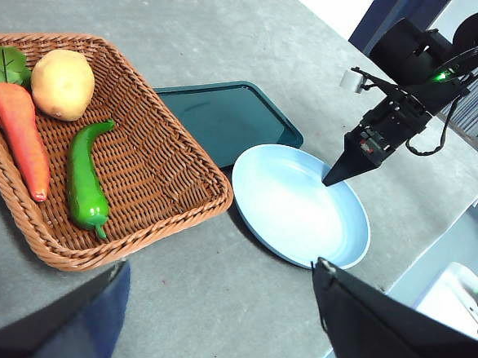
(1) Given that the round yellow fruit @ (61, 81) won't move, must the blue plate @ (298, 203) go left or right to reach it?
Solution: left
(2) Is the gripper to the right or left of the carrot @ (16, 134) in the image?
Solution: right
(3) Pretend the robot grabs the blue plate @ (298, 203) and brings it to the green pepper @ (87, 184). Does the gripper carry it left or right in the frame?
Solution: left
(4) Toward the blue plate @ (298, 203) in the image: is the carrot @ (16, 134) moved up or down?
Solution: down
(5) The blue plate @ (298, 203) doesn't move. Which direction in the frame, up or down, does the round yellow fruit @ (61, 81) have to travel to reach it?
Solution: down
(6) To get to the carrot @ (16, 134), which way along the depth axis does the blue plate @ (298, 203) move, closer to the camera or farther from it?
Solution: closer
